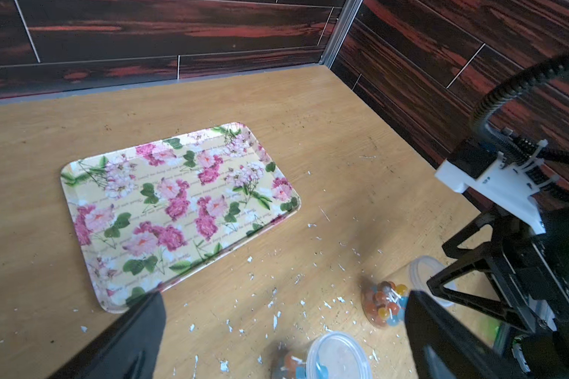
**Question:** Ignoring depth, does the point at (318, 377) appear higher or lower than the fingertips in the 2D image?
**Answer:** In the 2D image, the point at (318, 377) appears lower than the fingertips.

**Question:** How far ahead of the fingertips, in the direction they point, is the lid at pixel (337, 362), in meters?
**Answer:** 0.058 m along the approach axis.

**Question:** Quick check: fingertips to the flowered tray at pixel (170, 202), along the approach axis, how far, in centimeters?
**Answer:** Close to 23.7 cm.

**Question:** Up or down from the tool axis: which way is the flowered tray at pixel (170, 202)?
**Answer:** Move down.

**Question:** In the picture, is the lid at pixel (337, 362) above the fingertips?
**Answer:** No.

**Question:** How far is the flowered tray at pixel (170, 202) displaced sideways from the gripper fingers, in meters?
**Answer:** Something like 0.158 m left.

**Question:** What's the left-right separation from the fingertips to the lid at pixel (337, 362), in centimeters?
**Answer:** About 4.9 cm right, I think.

